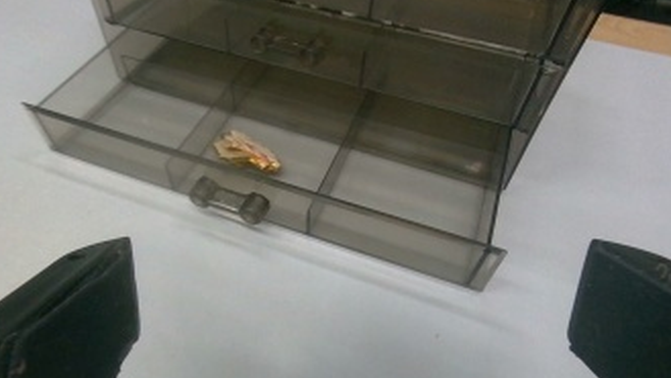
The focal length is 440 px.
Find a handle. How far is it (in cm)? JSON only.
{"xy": [227, 201], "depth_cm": 19.6}
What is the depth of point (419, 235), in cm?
17.2
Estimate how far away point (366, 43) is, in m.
0.193
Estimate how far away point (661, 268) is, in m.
0.073
